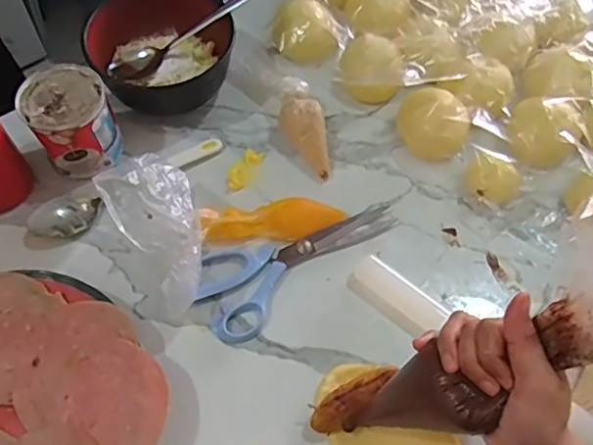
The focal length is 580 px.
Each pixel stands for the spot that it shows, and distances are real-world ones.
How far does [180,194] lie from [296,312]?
0.463 ft

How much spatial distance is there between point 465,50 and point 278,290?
301 millimetres

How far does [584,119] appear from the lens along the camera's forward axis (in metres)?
0.548

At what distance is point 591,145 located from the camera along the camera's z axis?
54.0 centimetres

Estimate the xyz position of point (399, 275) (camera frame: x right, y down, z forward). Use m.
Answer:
(0.089, 0.046, 0.499)

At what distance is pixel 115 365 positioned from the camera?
0.447 meters

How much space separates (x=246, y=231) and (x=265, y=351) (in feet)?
0.359

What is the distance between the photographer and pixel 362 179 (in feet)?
1.844

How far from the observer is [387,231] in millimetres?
534

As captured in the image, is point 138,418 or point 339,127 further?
point 339,127

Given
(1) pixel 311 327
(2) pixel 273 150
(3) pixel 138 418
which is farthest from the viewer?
(2) pixel 273 150

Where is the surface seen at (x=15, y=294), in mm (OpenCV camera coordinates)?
(-231, 59, 473)

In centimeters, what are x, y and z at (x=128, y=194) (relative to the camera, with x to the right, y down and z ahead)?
(-12.8, -2.1, 43.9)

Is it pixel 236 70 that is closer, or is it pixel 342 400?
pixel 342 400

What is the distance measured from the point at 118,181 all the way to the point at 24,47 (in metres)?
1.396

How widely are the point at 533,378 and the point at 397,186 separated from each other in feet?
0.895

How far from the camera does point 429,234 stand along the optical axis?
1.748 ft

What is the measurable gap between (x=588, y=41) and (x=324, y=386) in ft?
1.464

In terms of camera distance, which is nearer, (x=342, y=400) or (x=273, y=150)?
(x=342, y=400)

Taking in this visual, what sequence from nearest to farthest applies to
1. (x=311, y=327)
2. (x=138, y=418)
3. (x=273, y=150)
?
(x=138, y=418), (x=311, y=327), (x=273, y=150)

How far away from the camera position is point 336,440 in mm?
446

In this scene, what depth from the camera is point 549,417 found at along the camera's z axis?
0.321m

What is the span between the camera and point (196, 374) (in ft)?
1.544
